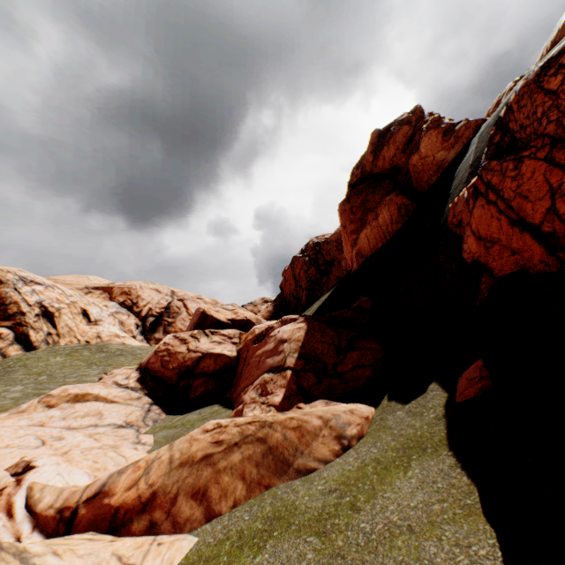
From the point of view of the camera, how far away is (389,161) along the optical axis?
69.2 ft

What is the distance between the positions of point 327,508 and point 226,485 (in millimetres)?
2398

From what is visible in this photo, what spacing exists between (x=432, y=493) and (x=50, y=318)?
155 feet

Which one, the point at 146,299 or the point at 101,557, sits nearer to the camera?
the point at 101,557

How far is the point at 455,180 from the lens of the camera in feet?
41.5

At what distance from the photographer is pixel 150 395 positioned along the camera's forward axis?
15891mm

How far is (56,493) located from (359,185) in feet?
82.1

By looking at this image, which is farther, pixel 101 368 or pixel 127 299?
pixel 127 299

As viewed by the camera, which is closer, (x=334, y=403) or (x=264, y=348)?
(x=334, y=403)

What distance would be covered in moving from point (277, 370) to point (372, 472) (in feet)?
22.4

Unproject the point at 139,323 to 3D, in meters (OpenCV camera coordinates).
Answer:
(-28.36, 8.11, 55.84)

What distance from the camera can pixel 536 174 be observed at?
5879 mm

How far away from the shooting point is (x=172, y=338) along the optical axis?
18.5 m

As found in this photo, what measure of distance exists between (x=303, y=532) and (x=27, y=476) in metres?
6.84

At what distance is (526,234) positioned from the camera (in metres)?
6.46

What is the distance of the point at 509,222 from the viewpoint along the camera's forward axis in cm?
680

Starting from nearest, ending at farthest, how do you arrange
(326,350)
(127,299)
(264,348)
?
1. (326,350)
2. (264,348)
3. (127,299)

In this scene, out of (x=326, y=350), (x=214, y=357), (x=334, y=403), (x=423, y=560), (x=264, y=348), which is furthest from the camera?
(x=214, y=357)

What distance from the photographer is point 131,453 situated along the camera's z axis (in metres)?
10.1

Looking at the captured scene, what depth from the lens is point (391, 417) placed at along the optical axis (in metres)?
7.35

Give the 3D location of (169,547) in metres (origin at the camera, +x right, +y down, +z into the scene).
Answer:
(-2.06, 4.86, 5.18)

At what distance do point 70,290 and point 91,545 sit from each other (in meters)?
49.6

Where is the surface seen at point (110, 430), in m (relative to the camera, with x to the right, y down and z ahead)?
(-7.55, 6.50, 12.42)
